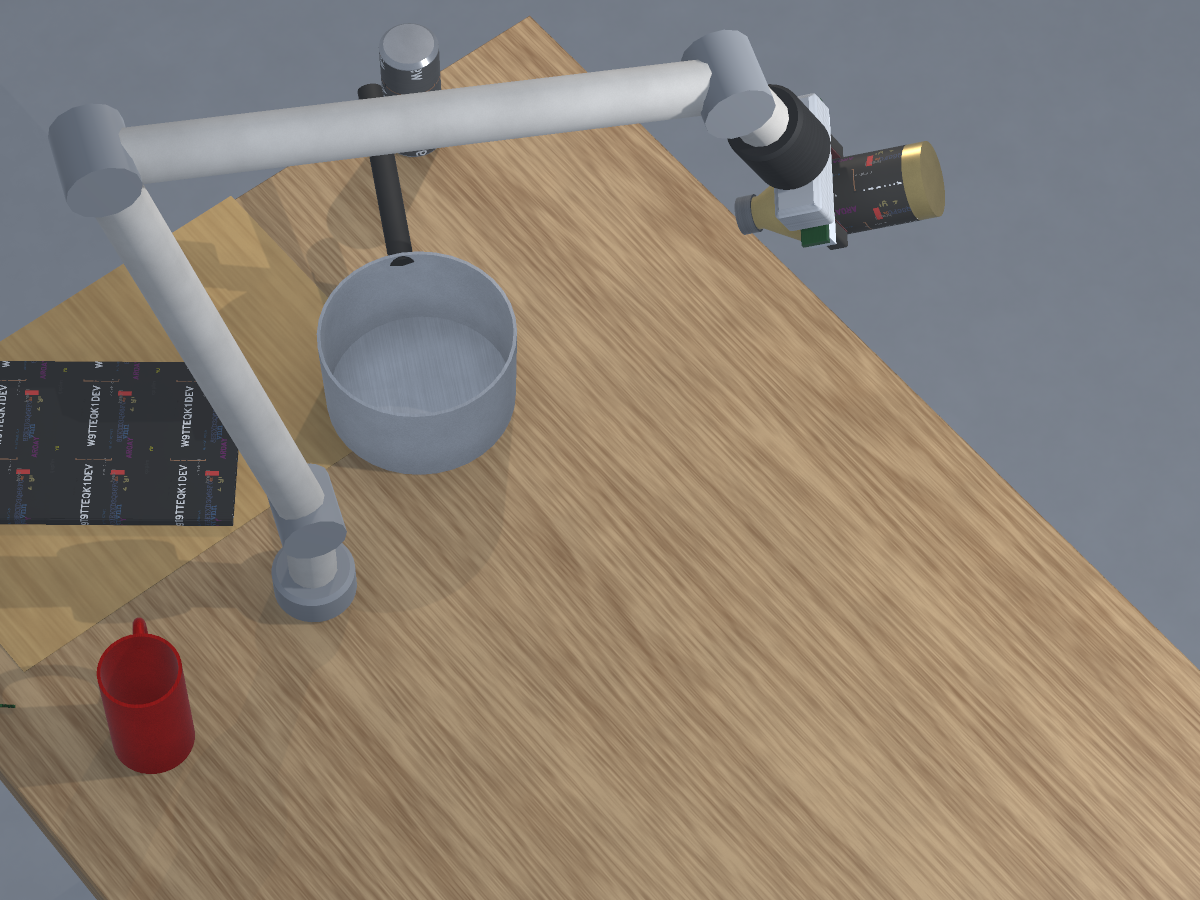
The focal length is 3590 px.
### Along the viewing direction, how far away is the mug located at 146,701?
Somewhere near 2.96m.

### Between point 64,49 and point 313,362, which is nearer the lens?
point 313,362

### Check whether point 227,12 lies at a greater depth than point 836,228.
yes

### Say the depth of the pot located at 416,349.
It's 3.15m away.

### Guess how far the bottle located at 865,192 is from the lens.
2.74m.

